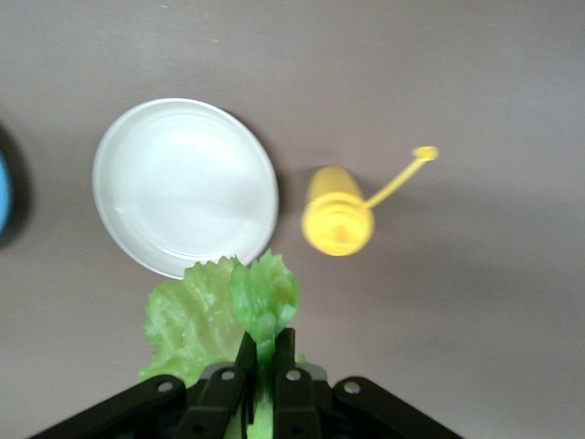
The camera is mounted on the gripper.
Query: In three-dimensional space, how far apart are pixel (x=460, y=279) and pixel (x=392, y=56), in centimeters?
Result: 25.3 centimeters.
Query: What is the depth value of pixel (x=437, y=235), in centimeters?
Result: 38.9 centimeters.
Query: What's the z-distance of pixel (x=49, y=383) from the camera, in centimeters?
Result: 50.1 centimeters.
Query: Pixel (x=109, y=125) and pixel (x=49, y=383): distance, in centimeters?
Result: 38.6 centimeters.
